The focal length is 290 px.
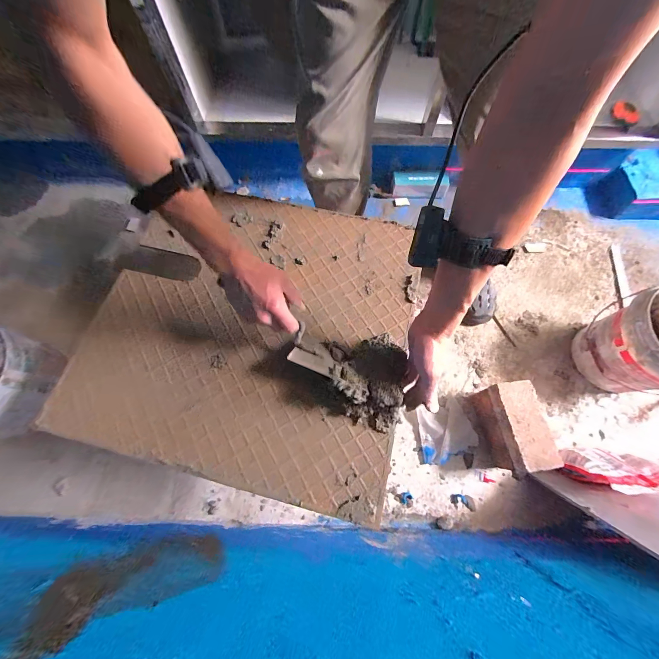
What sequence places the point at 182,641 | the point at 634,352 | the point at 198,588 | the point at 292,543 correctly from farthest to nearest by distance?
the point at 634,352, the point at 292,543, the point at 198,588, the point at 182,641

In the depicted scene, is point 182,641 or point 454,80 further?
point 454,80

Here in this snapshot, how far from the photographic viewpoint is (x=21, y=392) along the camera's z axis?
0.721 metres

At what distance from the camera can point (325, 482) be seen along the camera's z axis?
45.4 cm

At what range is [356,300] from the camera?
56.7 centimetres

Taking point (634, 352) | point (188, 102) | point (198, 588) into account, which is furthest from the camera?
point (188, 102)

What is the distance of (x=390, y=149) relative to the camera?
1.001 metres

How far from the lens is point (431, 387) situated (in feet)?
1.358

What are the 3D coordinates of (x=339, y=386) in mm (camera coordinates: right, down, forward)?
(15, 86, 434)

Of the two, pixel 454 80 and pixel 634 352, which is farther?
pixel 634 352

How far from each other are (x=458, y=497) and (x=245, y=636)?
0.569 meters

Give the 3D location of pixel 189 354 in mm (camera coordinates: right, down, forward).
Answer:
(-256, 46, 533)

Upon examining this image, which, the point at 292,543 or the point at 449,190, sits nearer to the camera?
the point at 292,543

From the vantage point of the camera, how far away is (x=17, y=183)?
39.05 inches

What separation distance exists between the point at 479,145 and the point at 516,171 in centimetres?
4.9

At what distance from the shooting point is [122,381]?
1.696ft

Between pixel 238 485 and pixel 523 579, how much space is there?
47.5 cm

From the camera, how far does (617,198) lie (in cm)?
105.0

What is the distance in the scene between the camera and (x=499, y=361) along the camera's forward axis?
870mm

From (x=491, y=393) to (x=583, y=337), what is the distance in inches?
16.05

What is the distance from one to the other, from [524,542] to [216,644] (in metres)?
0.623

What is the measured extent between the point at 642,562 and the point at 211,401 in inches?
31.11

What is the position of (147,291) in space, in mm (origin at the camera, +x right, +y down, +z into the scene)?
(-363, -77, 582)
